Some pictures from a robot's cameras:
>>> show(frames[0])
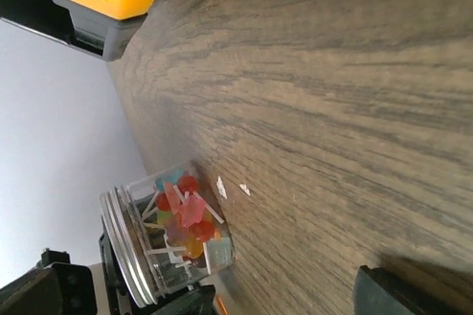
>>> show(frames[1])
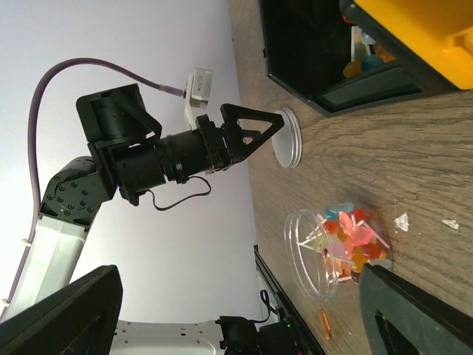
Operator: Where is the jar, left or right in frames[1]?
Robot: right
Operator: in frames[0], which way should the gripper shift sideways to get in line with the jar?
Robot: left
